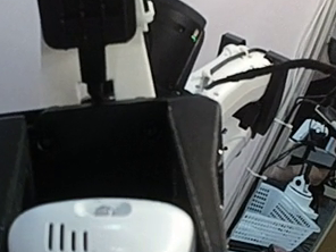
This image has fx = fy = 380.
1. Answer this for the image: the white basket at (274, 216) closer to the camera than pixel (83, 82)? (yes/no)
No
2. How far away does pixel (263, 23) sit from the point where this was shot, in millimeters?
689 mm
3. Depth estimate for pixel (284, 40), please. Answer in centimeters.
71.4 cm
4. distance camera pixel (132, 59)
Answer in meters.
0.156 m
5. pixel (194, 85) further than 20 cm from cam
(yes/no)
Yes
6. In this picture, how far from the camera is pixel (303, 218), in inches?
40.9 in
